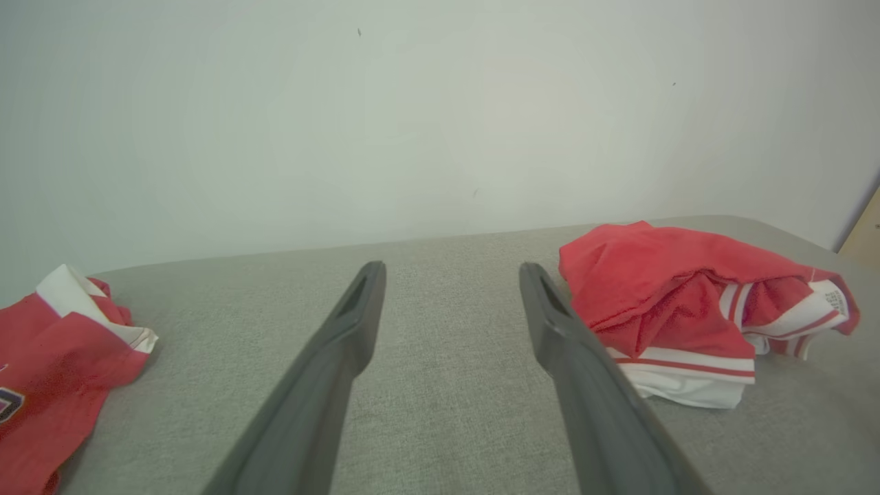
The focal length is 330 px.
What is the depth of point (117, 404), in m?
0.204
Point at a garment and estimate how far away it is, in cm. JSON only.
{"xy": [691, 300], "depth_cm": 19.4}
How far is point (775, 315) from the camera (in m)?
0.201
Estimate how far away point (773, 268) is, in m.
0.206
